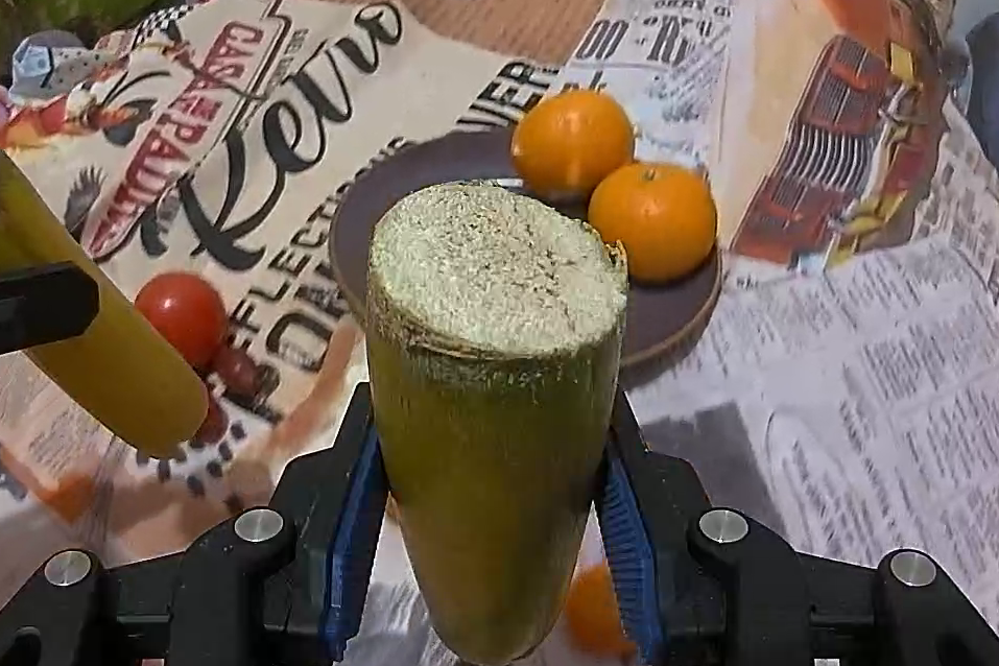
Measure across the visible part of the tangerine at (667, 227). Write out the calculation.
True span ≈ 6.0 cm
Edges: (621, 167), (698, 267)
Span in pixels = √((698 − 621)² + (267 − 167)²) = 126 px
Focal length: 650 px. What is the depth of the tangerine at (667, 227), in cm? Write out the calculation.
Depth = focal length × true span / span in pixels = 650 × 6.0 / 126 = 31.0 cm
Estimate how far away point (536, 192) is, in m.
0.347
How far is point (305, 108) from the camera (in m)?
0.425
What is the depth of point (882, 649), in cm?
5.3
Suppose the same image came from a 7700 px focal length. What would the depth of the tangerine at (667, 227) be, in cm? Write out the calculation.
Depth = focal length × true span / span in pixels = 7700 × 6.0 / 126 = 366.7 cm
